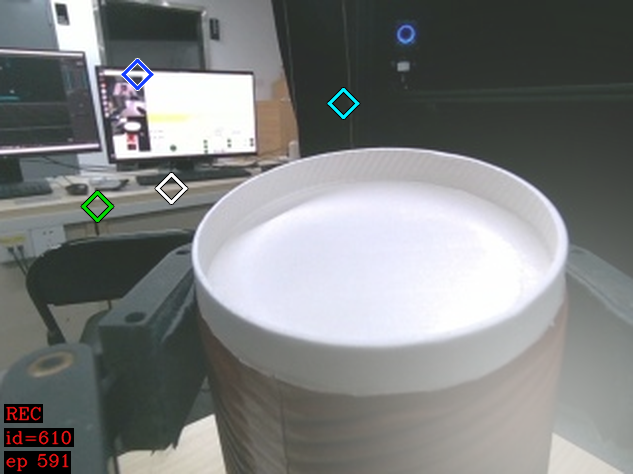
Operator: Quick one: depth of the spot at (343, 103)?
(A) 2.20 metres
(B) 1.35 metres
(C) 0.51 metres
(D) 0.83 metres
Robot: B
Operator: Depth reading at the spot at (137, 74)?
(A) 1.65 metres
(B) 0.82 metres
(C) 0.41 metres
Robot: A
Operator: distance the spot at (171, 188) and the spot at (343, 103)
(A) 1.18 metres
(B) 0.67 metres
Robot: B
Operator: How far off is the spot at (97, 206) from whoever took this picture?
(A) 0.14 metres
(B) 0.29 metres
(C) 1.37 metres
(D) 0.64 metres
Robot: C
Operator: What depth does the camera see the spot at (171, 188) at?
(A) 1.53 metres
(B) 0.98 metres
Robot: A
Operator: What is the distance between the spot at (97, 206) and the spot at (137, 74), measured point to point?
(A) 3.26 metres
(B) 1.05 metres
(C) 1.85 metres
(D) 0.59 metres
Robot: D
